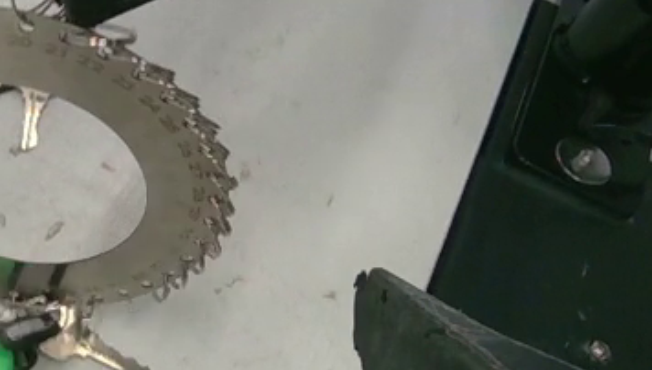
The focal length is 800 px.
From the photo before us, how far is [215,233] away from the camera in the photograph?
25.1 cm

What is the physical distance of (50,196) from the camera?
336 millimetres

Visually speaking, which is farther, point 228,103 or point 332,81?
point 332,81

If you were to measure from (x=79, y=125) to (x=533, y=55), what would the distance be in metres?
0.273

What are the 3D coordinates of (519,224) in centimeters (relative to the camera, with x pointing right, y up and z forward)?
(9.1, -2.0, 42.2)

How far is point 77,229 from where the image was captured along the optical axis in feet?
1.090

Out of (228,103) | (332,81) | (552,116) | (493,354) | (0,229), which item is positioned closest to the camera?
(493,354)

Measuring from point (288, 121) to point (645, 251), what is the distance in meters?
0.189

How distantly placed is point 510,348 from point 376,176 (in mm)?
300

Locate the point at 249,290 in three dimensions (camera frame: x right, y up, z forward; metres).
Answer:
(-0.034, -0.046, 0.348)

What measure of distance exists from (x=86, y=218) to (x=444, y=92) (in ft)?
0.706

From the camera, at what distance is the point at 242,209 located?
0.369m

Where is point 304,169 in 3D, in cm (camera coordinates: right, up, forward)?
(-1.2, 0.7, 39.5)

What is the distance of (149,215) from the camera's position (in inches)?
9.82

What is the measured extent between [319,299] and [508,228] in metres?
0.112

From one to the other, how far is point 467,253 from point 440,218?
2.1 centimetres

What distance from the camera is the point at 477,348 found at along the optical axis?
0.350 feet

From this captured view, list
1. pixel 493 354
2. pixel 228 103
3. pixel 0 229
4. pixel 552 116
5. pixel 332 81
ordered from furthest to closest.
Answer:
pixel 552 116, pixel 332 81, pixel 228 103, pixel 0 229, pixel 493 354

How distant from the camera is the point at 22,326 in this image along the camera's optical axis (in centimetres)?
28.1

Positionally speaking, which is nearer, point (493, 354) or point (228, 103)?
point (493, 354)

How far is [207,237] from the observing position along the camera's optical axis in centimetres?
25.2

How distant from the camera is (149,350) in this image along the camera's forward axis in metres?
0.315
